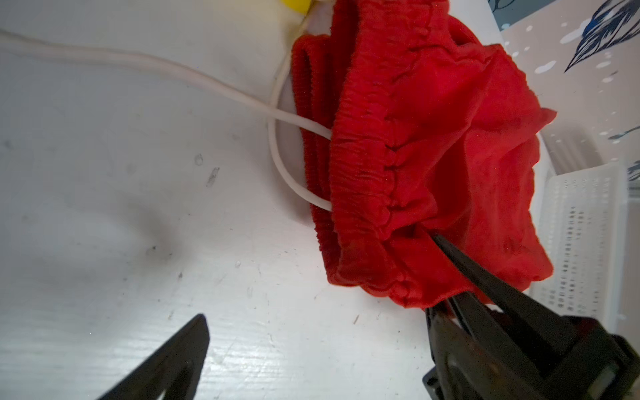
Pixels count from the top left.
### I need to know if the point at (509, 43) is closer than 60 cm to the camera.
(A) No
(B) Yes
(B) Yes

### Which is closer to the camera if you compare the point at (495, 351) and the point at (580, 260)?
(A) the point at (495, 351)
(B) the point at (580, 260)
(A) the point at (495, 351)

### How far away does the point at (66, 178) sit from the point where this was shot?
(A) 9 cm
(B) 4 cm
(A) 9 cm

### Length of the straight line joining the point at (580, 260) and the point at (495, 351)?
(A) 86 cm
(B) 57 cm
(B) 57 cm

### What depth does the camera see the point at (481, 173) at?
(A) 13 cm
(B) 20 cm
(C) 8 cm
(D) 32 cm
(B) 20 cm

